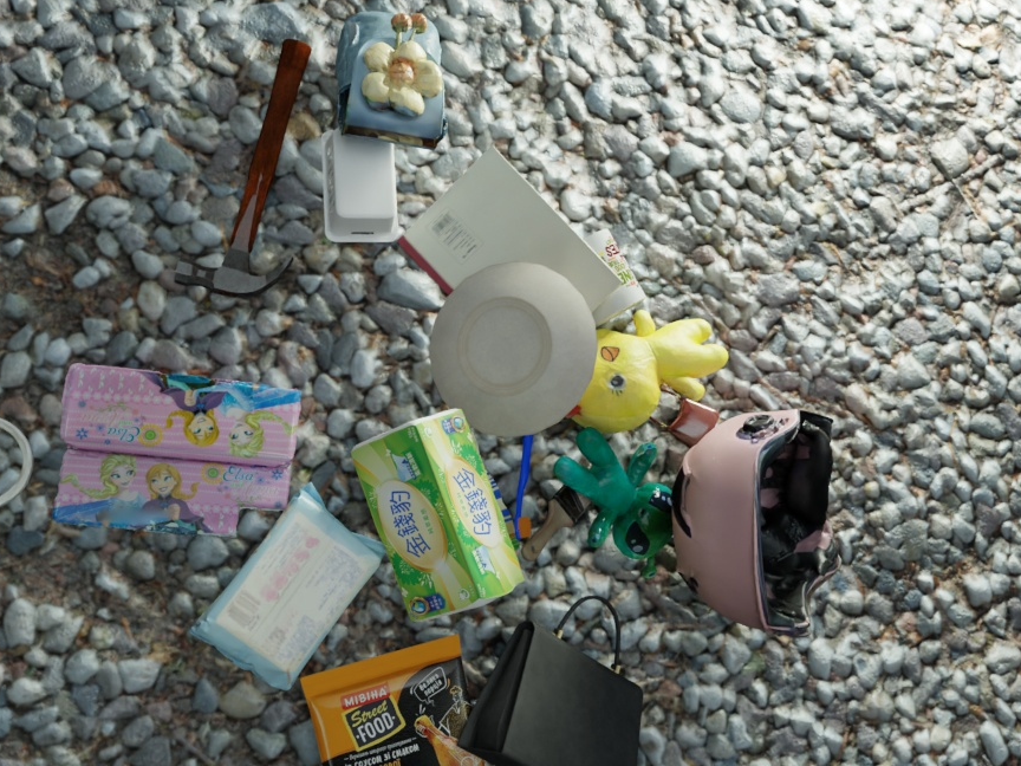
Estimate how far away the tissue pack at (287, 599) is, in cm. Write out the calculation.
Edge pixels: (345, 526), (236, 665)
Real size ~ 17.5 cm
Apparent size = sqrt((345 - 236)**2 + (665 - 526)**2) = 177 px
Focal length ~ 1080 px
Distance = focal length * real size / apparent size = 1080 * 17.5 / 177 = 106.8 cm
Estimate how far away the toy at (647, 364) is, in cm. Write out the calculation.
Edge pixels: (567, 416), (725, 348)
Real size ~ 18.9 cm
Apparent size = sqrt((725 - 567)**2 + (416 - 348)**2) = 172 px
Distance = focal length * real size / apparent size = 1080 * 18.9 / 172 = 118.7 cm
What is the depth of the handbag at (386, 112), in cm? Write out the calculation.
Edge pixels: (390, 13), (390, 142)
Real size ~ 13.8 cm
Apparent size = 142 - 13 = 129 px
Distance = focal length * real size / apparent size = 1080 * 13.8 / 129 = 115.5 cm
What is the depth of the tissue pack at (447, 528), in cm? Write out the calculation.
Edge pixels: (404, 423), (472, 608)
Real size ~ 20.3 cm
Apparent size = sqrt((472 - 404)**2 + (608 - 423)**2) = 197 px
Distance = focal length * real size / apparent size = 1080 * 20.3 / 197 = 111.3 cm
